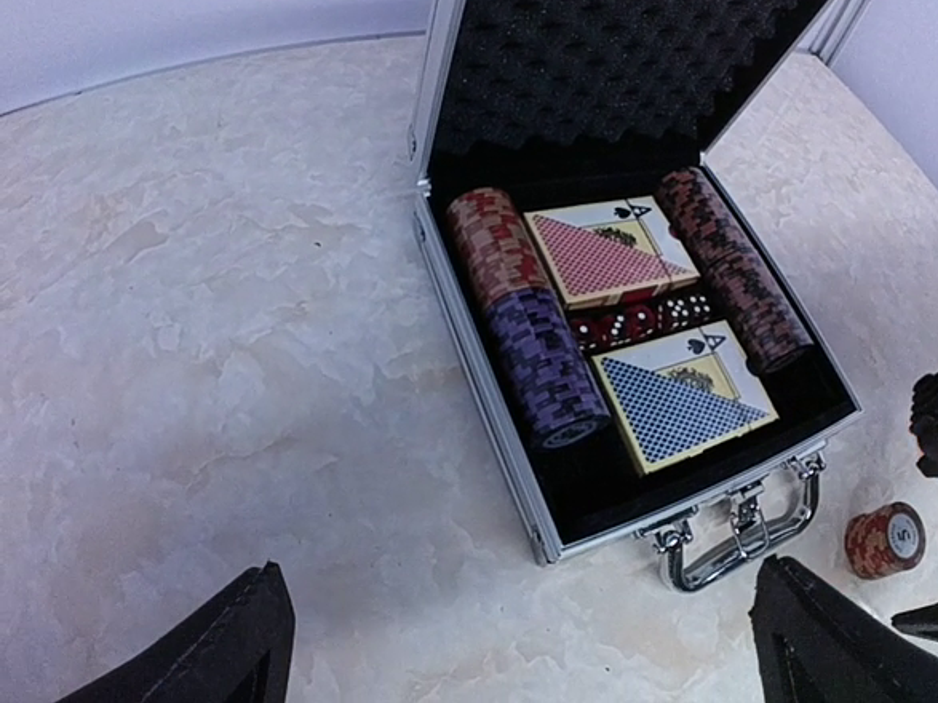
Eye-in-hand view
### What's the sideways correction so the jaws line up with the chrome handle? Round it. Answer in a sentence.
Measured sideways from the fingers, the position of the chrome handle is 13 cm right.

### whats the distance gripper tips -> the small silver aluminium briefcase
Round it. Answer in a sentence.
Distance from the claw tips to the small silver aluminium briefcase is estimated at 26 cm.

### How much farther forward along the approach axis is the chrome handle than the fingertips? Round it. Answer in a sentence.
Along the gripper's pointing direction, the chrome handle lies ahead of the fingertips by 12 cm.

